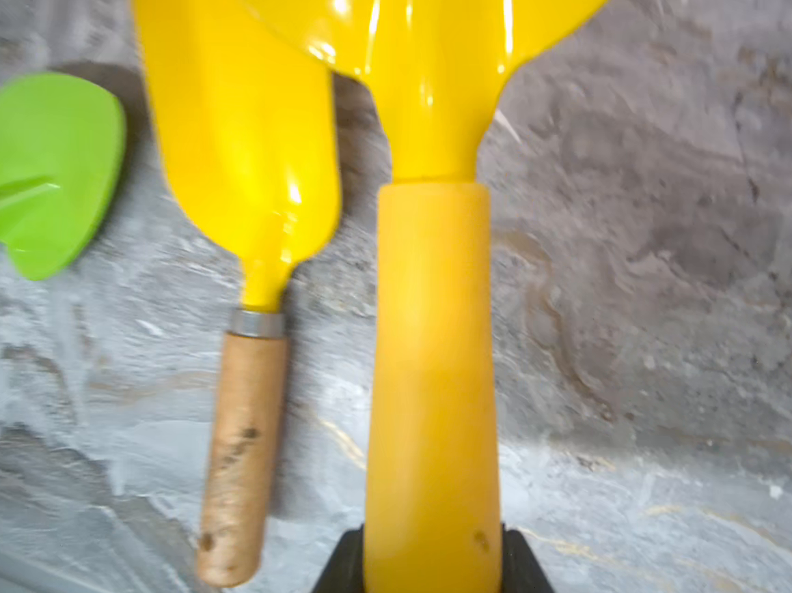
> If I'm looking through this camera, how far away is the wooden handle seen at x=254, y=359? Tell me briefly.
Approximately 6.2 inches.
> What's the minimum gripper opening that fits around the wooden handle seen at x=254, y=359? Tell me briefly.
0.8 inches
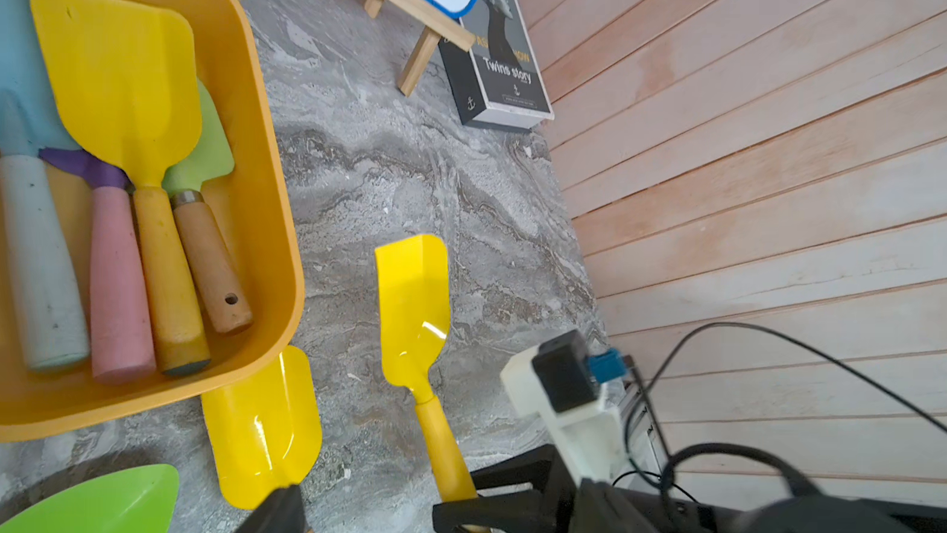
> If I'm looking through this camera, how far away is the wooden handle seen at x=179, y=332? Tell me briefly.
Approximately 8.8 inches.
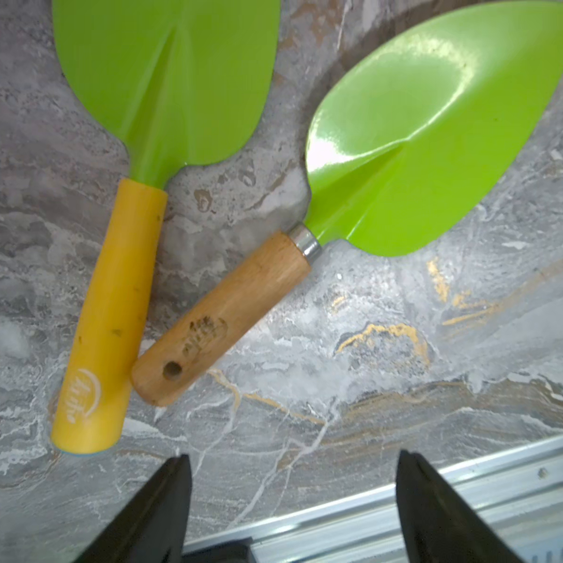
> If I'm looking through this camera, how far away is the green shovel seen at x=422, y=125? Tell me briefly.
Approximately 4.7 inches.
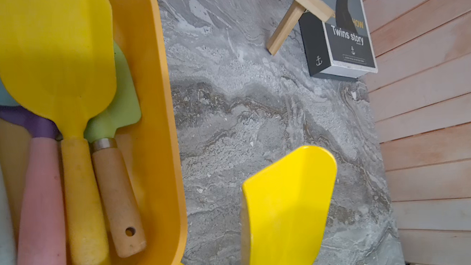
> If I'm looking through this camera, how far away is the yellow shovel seen at x=286, y=194? Tell me briefly.
Approximately 4.6 inches.
